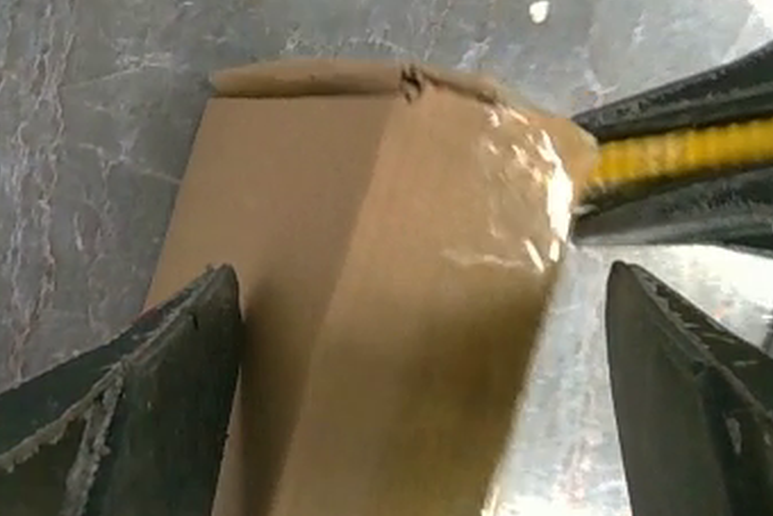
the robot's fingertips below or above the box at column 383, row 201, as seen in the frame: below
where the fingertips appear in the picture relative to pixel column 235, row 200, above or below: below
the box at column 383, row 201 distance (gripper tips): 3.0cm
